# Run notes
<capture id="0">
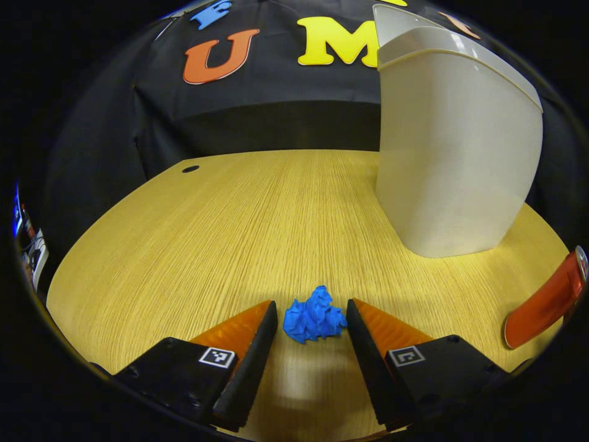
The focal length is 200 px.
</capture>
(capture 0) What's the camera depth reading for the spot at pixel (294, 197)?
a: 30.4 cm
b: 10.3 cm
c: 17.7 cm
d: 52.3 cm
a
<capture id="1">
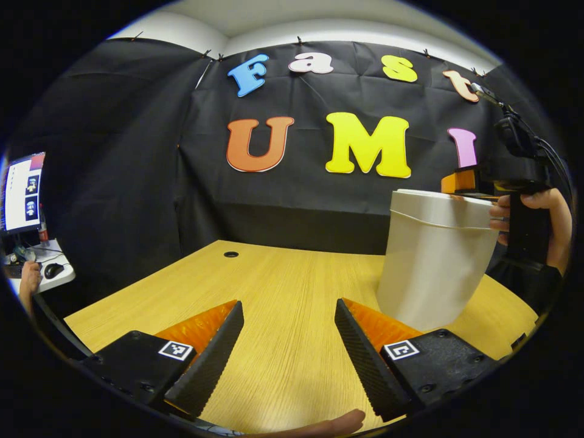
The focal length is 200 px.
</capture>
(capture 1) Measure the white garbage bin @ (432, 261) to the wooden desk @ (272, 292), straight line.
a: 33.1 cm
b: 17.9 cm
a
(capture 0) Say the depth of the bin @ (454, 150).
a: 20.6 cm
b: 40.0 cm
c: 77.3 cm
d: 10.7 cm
d
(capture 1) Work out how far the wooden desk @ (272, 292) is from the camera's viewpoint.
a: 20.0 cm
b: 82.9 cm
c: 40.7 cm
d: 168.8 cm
c
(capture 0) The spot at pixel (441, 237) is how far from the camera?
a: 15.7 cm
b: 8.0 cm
a
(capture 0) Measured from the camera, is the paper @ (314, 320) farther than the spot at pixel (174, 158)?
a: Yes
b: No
b
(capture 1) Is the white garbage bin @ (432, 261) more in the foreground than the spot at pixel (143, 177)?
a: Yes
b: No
a
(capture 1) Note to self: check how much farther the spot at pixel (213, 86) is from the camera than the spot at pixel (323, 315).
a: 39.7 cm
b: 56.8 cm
a
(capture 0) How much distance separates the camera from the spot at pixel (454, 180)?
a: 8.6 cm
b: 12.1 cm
b
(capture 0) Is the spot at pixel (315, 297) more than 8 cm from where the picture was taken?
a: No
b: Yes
b
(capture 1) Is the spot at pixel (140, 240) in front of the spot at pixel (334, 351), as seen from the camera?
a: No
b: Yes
a
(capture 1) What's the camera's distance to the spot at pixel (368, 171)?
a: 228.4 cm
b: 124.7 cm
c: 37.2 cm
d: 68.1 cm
d
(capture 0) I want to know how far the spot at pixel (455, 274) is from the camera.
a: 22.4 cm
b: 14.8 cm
b
